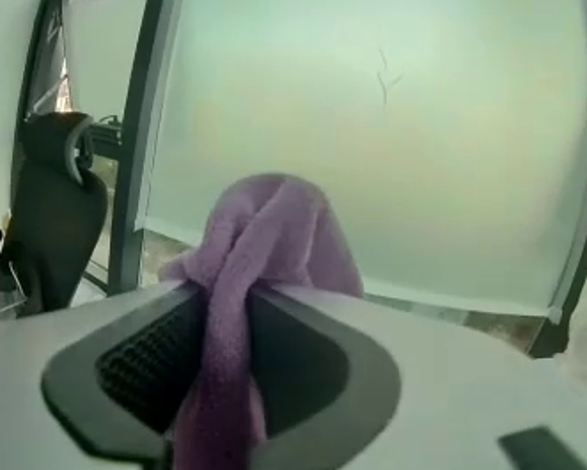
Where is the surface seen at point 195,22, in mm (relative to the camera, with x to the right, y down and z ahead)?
(-349, -809, 761)

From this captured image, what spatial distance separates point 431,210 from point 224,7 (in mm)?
1037

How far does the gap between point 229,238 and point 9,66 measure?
1.75 metres

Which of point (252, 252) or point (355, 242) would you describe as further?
point (355, 242)

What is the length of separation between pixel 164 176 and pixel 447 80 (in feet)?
3.57

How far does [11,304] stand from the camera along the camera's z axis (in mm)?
399

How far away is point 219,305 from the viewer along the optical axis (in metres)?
0.10

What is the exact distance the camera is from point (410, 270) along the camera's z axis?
94.5 centimetres

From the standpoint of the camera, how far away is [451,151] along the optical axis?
81.3 cm

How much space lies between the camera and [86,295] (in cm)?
119.2

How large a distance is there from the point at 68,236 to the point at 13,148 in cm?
120.3

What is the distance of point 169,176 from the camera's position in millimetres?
969

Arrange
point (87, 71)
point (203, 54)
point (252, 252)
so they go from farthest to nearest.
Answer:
1. point (87, 71)
2. point (203, 54)
3. point (252, 252)

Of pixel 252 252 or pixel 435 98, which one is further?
pixel 435 98

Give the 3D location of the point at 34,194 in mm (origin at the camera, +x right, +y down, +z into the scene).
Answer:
(-718, -61, 538)

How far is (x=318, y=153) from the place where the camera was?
868 millimetres

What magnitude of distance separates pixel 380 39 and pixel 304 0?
30.2 cm

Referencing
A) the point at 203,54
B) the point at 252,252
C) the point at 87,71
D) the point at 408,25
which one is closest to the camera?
the point at 252,252

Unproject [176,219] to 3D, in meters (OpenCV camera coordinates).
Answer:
(-0.463, -0.047, 1.017)

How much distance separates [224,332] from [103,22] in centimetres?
155.0

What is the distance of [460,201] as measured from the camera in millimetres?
856

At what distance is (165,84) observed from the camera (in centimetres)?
84.5

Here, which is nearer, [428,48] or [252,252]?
[252,252]
